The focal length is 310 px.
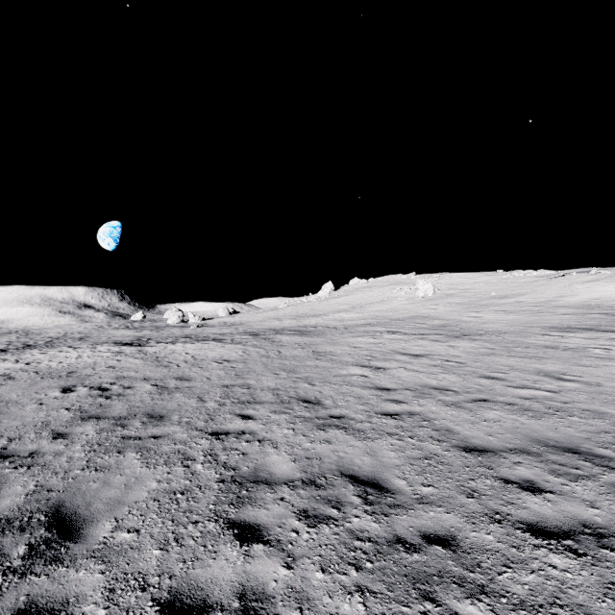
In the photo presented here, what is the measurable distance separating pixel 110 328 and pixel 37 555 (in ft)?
184

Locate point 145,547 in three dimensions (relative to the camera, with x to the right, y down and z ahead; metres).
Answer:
(-1.89, 2.80, 3.60)

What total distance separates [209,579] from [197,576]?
15 centimetres

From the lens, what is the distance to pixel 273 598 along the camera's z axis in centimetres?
292

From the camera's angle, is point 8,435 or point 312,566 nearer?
point 312,566

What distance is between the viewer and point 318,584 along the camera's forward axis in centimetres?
306

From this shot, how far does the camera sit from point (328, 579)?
3.11 metres

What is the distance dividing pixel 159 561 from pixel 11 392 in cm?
1163

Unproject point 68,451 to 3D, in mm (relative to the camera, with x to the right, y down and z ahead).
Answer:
(-4814, 2896, 6199)

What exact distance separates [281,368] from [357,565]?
10.2 metres

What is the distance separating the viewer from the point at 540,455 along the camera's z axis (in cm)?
555

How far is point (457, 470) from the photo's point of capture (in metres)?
5.11

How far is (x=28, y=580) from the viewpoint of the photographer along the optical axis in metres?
3.17

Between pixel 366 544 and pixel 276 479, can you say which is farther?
pixel 276 479

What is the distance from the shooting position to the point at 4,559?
136 inches

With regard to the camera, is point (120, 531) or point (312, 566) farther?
point (120, 531)

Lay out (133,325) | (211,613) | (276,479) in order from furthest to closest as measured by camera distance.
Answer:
(133,325)
(276,479)
(211,613)

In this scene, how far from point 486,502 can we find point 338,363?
31.3 feet

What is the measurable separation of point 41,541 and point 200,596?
2.31m

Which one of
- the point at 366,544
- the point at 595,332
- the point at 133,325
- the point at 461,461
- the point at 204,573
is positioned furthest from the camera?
the point at 133,325

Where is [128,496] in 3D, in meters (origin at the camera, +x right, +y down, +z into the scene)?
(-2.69, 2.83, 4.61)

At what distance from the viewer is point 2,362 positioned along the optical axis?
17594mm

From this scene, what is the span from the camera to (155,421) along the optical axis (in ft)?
25.4
